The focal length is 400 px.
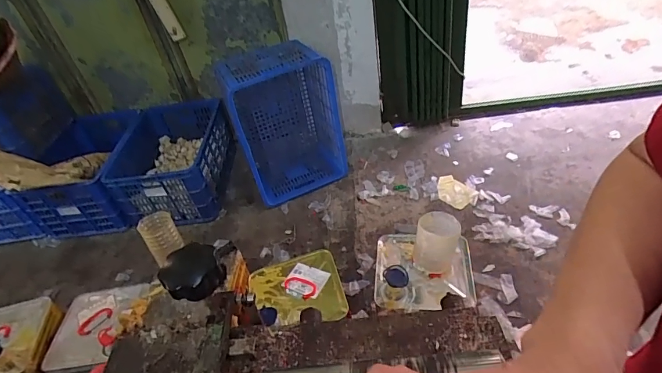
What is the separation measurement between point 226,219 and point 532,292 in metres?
1.22

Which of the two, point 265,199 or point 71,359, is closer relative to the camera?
point 71,359

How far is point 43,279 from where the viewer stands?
1.72 meters

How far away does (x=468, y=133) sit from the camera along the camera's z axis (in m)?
2.10

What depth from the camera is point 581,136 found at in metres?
2.02

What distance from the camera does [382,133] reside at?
2194 millimetres

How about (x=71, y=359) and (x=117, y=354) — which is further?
(x=71, y=359)

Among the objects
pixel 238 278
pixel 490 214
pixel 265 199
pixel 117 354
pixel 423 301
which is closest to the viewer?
pixel 117 354

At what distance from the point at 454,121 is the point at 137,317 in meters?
1.84

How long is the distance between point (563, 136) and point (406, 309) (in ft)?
5.13

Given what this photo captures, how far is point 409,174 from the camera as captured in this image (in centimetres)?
188.6

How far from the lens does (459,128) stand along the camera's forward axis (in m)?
2.15

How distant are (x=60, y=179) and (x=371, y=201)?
127.0cm

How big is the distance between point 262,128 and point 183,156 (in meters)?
0.50

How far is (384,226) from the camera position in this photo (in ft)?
5.43

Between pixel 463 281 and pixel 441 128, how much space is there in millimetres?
1316

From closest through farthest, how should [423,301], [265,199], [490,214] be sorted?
[423,301] < [490,214] < [265,199]

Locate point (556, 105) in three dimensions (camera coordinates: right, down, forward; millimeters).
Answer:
(1288, -464, 2280)

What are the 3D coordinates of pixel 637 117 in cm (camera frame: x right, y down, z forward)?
(165.9, -37.5, 215.4)

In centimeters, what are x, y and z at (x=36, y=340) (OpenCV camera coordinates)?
(-78.1, 40.8, 105.7)

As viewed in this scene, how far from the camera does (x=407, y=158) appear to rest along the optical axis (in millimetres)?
1968

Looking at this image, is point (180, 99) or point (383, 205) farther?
point (180, 99)

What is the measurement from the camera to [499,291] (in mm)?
1363
